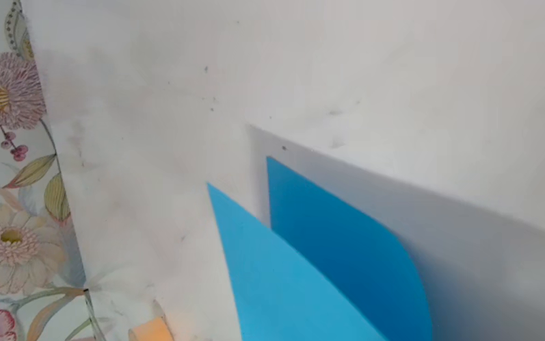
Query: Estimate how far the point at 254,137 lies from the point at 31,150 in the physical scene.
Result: 63 cm.
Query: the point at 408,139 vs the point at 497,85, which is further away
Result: The point at 408,139.
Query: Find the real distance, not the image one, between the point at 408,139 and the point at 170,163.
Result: 17 cm.
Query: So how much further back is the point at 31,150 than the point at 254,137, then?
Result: 56 cm.
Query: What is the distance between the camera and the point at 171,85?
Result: 21 cm.
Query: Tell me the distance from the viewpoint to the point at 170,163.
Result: 24 cm.
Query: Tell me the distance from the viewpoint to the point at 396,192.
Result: 10 cm.
